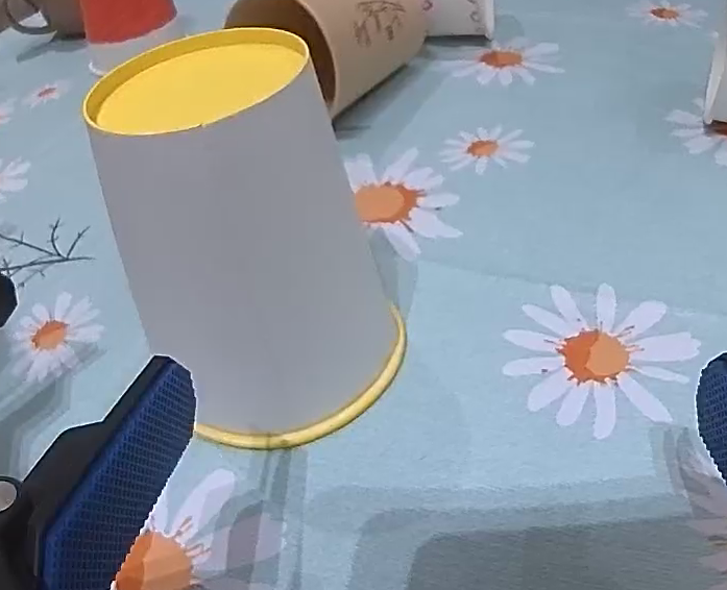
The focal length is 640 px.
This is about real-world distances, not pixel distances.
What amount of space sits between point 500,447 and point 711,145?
171 millimetres

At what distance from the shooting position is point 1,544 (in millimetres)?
67

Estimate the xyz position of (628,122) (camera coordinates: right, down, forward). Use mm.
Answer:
(117, -75, 260)

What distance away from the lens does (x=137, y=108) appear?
127 mm

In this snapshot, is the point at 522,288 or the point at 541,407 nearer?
the point at 541,407

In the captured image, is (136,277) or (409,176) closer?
(136,277)

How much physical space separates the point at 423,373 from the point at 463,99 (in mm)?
165

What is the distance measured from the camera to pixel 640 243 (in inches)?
8.01

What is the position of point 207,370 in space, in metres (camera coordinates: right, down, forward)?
(-0.039, 0.019, 0.156)

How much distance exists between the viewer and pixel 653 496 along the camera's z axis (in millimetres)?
140

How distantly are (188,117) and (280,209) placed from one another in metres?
0.03

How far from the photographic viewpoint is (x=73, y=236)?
255 mm

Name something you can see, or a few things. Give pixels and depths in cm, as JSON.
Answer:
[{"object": "brown cup", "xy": [350, 32], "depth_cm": 25.4}]

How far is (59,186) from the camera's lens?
288mm

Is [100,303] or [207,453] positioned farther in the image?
[100,303]

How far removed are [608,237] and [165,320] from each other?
147mm

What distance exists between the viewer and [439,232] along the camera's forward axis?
8.84 inches

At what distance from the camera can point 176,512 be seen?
0.16 metres
